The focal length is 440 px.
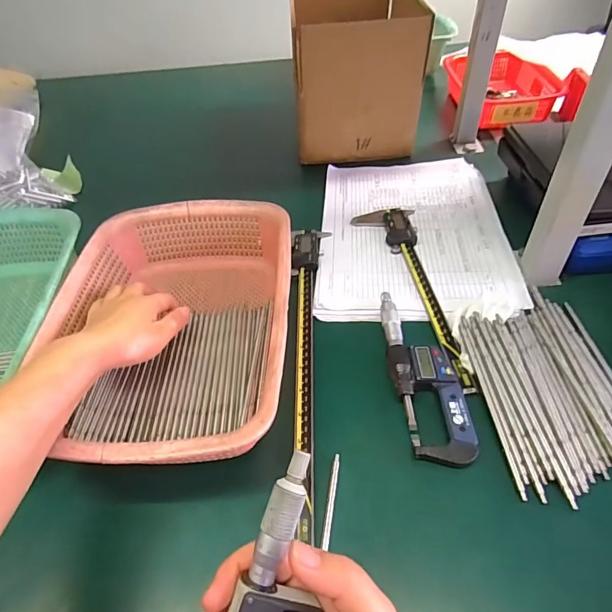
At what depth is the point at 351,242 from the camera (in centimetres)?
55.4

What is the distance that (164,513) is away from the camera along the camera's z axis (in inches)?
13.87

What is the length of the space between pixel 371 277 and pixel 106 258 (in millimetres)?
299

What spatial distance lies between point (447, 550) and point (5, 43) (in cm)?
192.5

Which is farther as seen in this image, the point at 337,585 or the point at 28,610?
the point at 28,610

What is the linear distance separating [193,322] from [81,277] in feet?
0.402

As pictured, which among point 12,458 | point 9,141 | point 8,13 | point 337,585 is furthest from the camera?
point 8,13

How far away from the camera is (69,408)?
0.978ft

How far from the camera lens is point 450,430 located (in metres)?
0.369

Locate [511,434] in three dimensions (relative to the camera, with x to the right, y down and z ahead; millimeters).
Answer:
(167, 104, 368)

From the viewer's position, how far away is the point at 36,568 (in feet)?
1.064

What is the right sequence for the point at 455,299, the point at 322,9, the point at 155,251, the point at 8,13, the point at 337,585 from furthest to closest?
1. the point at 8,13
2. the point at 322,9
3. the point at 155,251
4. the point at 455,299
5. the point at 337,585

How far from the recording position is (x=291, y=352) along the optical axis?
44.4cm

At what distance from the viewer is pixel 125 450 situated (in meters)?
0.305

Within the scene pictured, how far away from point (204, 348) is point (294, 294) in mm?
119

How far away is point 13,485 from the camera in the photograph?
24.9 cm

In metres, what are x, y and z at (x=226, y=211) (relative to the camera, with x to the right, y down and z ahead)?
(-0.090, -0.107, 0.496)

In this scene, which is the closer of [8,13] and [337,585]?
[337,585]

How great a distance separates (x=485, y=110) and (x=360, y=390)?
528 millimetres

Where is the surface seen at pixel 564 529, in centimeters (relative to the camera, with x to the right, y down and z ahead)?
(18.2, 15.8, 32.2)

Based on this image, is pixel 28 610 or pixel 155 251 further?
pixel 155 251

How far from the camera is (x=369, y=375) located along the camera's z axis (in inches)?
16.38

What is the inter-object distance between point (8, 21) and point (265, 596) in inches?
74.35
